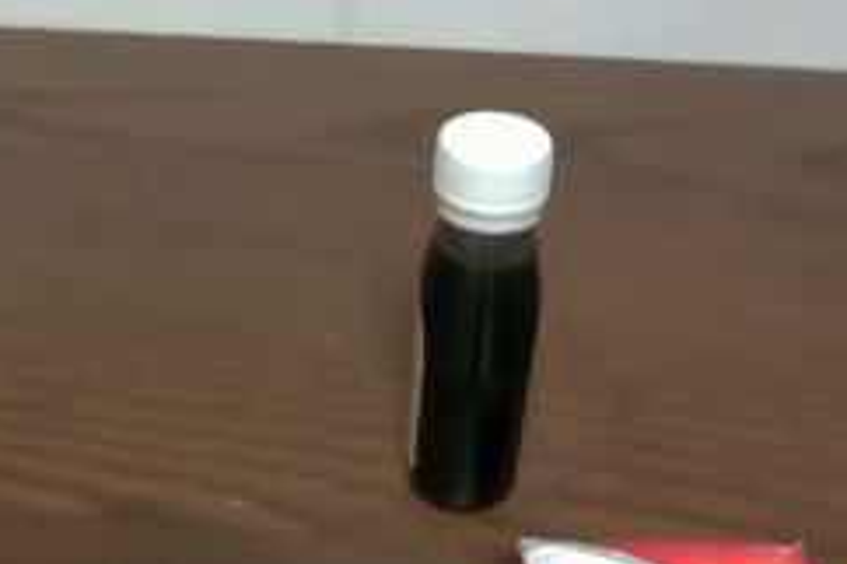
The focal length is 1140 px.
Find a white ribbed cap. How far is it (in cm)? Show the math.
Location: (495, 148)
Edges: (435, 173), (551, 173)
Span in the image = 551 − 435 = 116 px
Physical span ≈ 2.9 cm
Depth = focal length × physical span ÷ span in the image = 1140 × 2.9 ÷ 116 = 28.5 cm
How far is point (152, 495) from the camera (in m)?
0.339
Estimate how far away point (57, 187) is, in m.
0.494
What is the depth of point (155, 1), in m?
0.626
